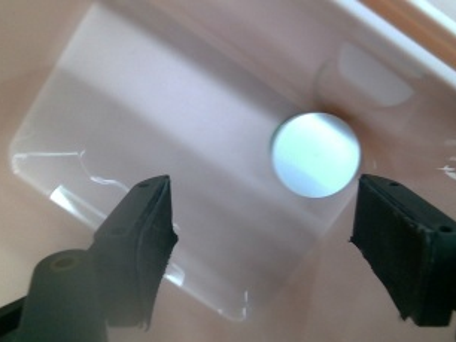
For my lab report, what is the width of the bottle located at (x=315, y=155)? (Unit: cm) No need to be exact. Don't use digits.
=> Four centimetres.
